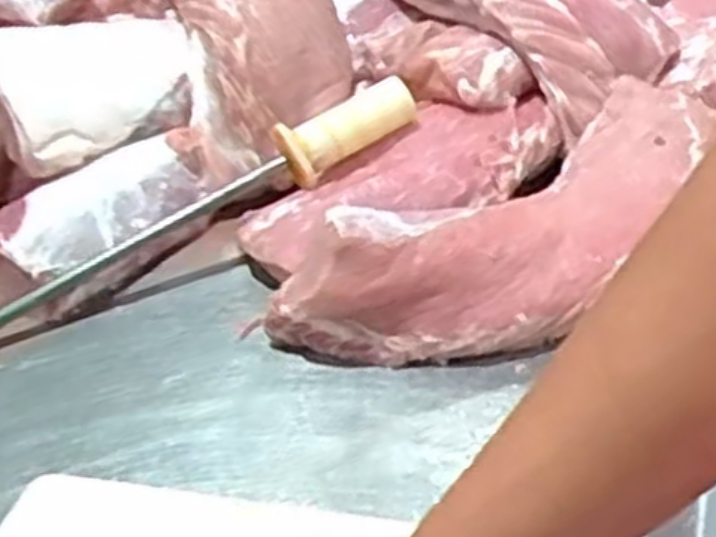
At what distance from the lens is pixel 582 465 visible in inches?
13.22

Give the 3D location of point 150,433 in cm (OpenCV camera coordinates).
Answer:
(-12.5, 9.9, 66.2)

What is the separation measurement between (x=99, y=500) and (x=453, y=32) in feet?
1.52

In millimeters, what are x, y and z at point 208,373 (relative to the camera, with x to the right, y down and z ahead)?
(-95, 67, 698)

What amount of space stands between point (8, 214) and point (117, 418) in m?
0.19

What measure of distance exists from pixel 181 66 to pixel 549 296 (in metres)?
0.35

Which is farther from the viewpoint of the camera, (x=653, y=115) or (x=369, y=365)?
(x=653, y=115)

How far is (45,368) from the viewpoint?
28.39 inches

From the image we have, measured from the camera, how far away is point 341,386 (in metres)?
0.68

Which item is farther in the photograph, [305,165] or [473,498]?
[305,165]

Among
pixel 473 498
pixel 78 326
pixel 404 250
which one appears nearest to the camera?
pixel 473 498

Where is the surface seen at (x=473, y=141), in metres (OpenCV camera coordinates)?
(0.085, -0.094, 0.795)

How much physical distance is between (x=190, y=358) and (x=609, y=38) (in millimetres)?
408

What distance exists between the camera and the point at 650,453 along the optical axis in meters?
0.33

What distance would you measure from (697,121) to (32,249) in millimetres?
483

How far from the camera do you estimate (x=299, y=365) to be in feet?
2.29

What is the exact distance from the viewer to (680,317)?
32.2 centimetres

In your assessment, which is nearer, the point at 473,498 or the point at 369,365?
the point at 473,498

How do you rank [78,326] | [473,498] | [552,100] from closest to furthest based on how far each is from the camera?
1. [473,498]
2. [78,326]
3. [552,100]

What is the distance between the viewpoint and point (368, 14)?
900 millimetres

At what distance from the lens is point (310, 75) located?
87.0cm

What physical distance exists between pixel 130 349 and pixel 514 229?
0.27 meters

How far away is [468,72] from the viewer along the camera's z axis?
2.680ft
